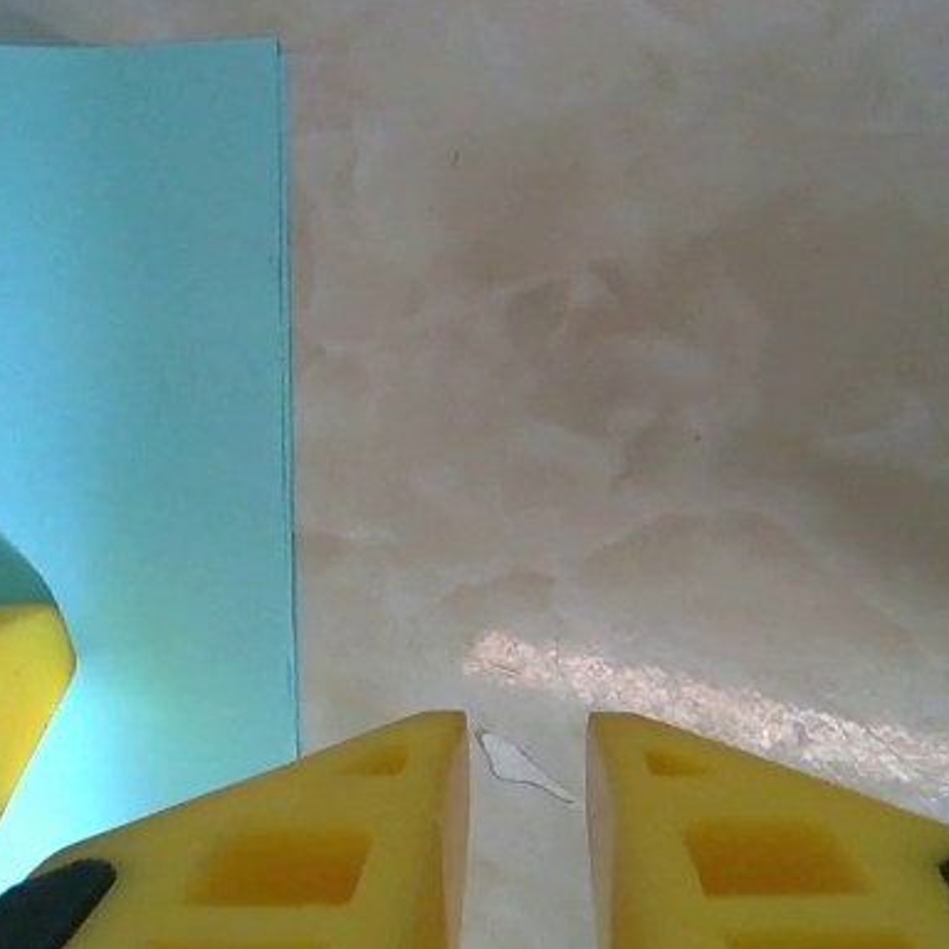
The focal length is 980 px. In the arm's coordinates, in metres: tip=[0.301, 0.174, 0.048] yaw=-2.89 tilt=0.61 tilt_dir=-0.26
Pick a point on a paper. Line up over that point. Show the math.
Paper: at (65, 216)
Spot straight below the gripper: (683, 624)
Offset right in the picture ≈ -0.108 m
Offset up in the picture ≈ 0.054 m
Picture right, in the arm's axes = (cos(yaw), sin(yaw)) = (cos(-2.89), sin(-2.89)) = (-0.969, -0.249)
Picture up, in the arm's axes = (-sin(yaw), cos(yaw)) = (0.249, -0.969)
Move = offset right * picture right + offset up * picture up = -0.108 * (-0.969, -0.249) + 0.054 * (0.249, -0.969) = (0.118, -0.025) m
New position = tip + move = (0.301, 0.174) + (0.118, -0.025) = (0.419, 0.149) m
Distance to move = sqrt(0.118^2 + (-0.025)^2) = 0.121 m
Lined up already (within 0.02 m)? 0.121 >= 0.02, so no
